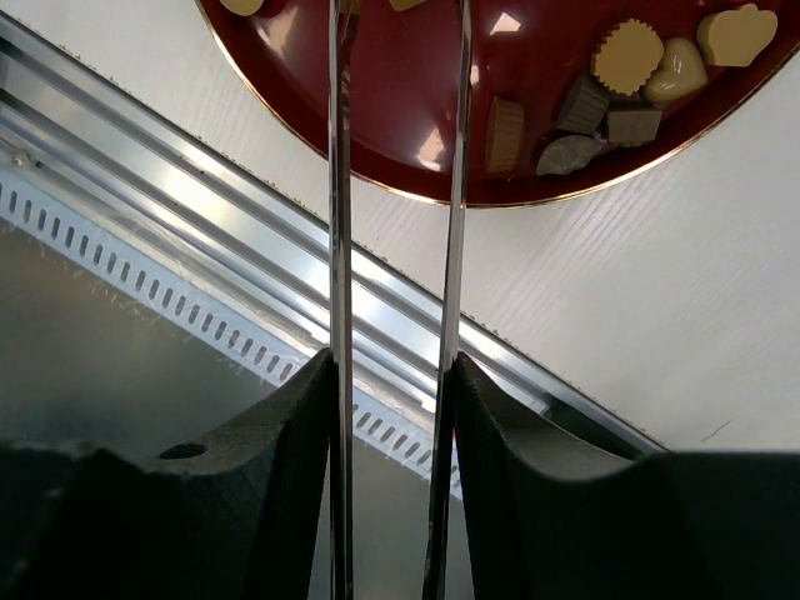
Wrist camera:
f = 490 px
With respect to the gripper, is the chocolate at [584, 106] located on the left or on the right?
right

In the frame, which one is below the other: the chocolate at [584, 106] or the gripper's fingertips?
the gripper's fingertips

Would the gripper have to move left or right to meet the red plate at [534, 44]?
right

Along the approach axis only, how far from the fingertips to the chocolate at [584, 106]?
approx. 137 millimetres

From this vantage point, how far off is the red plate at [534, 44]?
approx. 237 millimetres

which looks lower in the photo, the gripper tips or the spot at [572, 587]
the spot at [572, 587]

